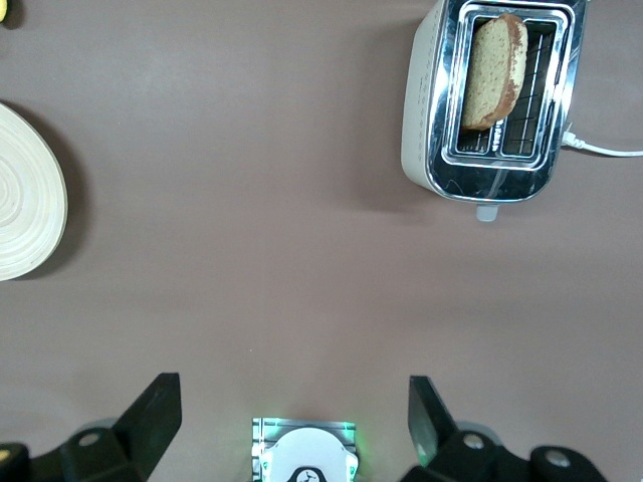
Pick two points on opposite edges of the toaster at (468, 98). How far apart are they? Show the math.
Actual size ≈ 20.1 cm
Opposite edges: (406, 88), (565, 115)
Size in the image = √((565 − 406)² + (115 − 88)²) = 161 px
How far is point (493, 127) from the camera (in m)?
0.431
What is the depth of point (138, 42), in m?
0.575
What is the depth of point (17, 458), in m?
0.100
